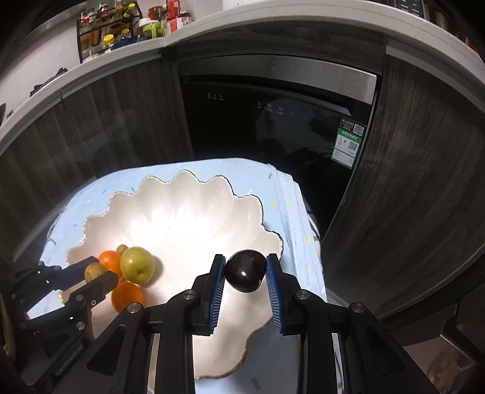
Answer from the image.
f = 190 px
Suppose a person claims the green fruit near (137, 264) is closer to the lens than the dark cherry near (245, 270). Is that person right or wrong? Wrong.
Suppose a sound pulse were emitted from the camera. Which would it hit sooner, the dark cherry near (245, 270) or the green fruit near (137, 264)? The dark cherry.
If this image were rotated 180 degrees, on which side of the green fruit near (137, 264) would the dark cherry near (245, 270) be, right or left? Left.
If the wrist camera were rolled a half turn about its viewing axis before the shot, which side of the green fruit near (137, 264) would the dark cherry near (245, 270) appear on, left or right? Left.
